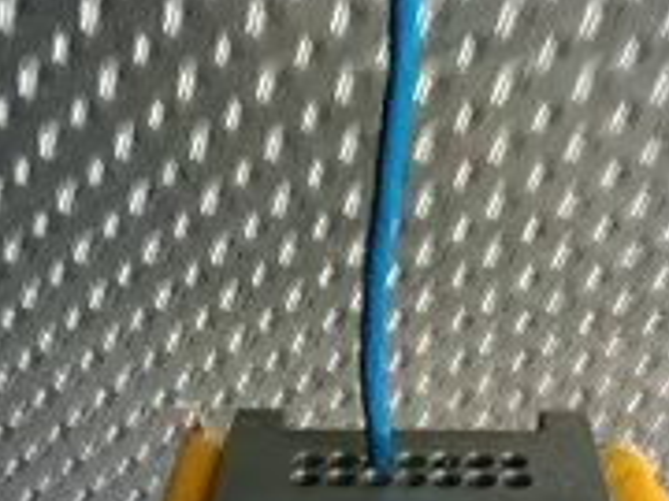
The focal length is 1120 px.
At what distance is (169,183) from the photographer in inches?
12.29

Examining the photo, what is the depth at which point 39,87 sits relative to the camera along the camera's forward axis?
292 mm

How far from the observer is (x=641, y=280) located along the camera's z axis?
0.327 m

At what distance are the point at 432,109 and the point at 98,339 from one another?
13.9 cm

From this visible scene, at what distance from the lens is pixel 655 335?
13.55 inches

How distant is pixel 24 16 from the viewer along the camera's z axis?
0.913ft

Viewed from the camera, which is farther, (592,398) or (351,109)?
(592,398)

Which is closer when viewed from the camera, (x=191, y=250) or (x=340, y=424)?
(x=191, y=250)

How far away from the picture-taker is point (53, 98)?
0.966ft

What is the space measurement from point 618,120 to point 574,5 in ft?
0.120

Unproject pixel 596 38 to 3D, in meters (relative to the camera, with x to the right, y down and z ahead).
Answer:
(0.064, -0.051, 0.271)

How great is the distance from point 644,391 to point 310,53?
167mm

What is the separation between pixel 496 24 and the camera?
0.271 m

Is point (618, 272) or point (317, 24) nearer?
point (317, 24)

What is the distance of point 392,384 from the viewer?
1.203 feet

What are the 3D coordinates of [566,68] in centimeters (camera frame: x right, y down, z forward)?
(5.8, -4.5, 27.8)

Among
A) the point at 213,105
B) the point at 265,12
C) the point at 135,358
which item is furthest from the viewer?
the point at 135,358

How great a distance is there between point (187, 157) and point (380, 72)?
0.195 feet

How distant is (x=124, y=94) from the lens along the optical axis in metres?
0.292

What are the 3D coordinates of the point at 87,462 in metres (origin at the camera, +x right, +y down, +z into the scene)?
(-0.089, 0.077, 0.407)

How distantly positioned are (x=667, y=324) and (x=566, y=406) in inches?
1.78

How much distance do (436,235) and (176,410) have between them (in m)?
0.120

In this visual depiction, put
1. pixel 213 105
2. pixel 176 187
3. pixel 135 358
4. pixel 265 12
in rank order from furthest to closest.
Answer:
1. pixel 135 358
2. pixel 176 187
3. pixel 213 105
4. pixel 265 12
